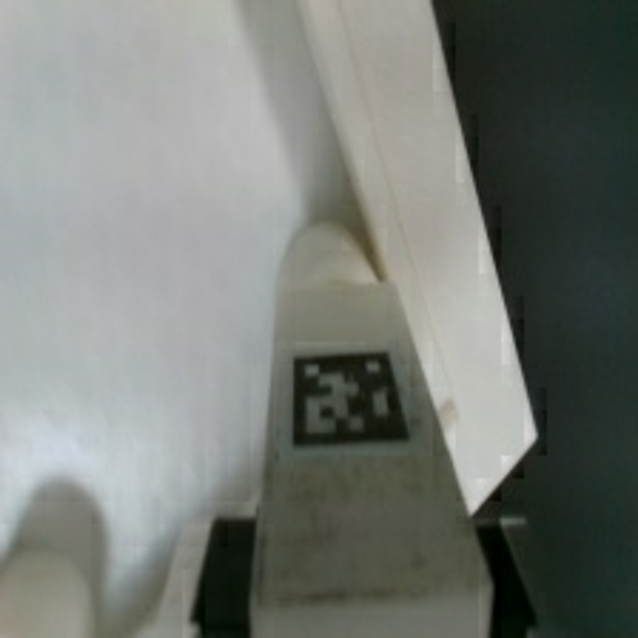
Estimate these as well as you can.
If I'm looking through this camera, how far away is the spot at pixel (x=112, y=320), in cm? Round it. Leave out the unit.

14

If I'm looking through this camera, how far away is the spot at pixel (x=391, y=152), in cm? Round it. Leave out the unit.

12

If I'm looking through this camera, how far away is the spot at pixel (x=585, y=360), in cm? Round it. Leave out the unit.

17

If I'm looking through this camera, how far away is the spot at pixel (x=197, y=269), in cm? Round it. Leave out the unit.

14

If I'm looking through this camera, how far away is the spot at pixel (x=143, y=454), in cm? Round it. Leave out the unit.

15

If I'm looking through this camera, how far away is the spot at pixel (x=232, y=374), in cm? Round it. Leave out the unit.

15

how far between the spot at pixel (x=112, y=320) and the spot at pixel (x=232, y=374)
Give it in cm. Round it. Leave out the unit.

4

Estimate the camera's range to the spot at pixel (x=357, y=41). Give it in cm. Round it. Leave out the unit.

11

